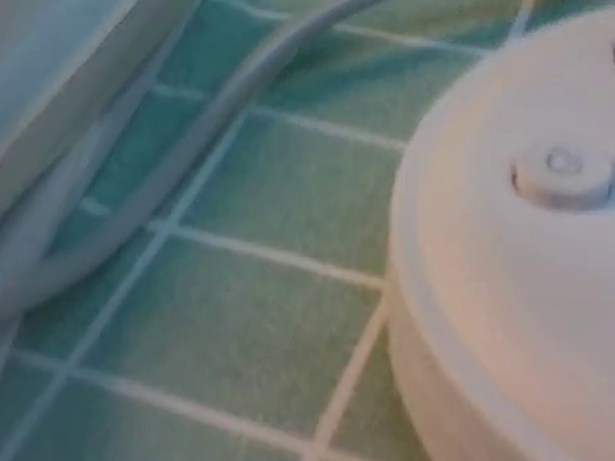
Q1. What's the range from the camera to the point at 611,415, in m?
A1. 0.161 metres

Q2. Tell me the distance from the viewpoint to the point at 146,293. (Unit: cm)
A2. 22.2 centimetres

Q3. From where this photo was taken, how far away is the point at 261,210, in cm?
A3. 23.8 centimetres

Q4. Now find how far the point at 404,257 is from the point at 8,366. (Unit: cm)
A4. 7.4 centimetres

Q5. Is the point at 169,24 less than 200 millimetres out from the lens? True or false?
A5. false

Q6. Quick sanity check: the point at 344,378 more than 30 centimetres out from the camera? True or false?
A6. false

